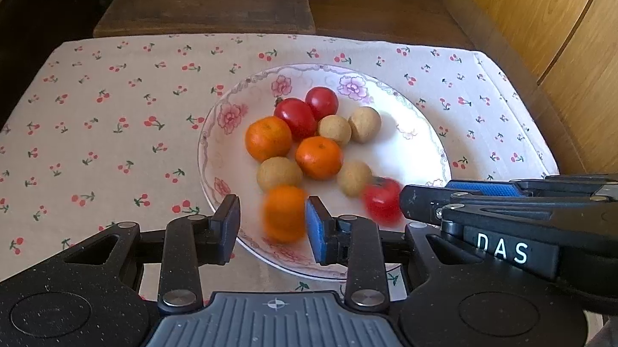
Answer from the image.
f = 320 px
The round tan-brown fruit at (275, 171) remains still. In the picture, must the red tomato at (322, 100) travel down or up to get to it? Format: JSON -> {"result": "down"}
Is a finger opening of 6 cm too small for the tangerine at (318, 154)? Format: JSON -> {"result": false}
Does the floral plate at (408, 152) appear to the left or to the right of the round tan-brown fruit at (275, 171) in the frame? Format: JSON -> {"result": "right"}
From what you can see on screen, is the tangerine at (318, 154) up or down from the red tomato at (322, 100)? Format: JSON -> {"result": "down"}
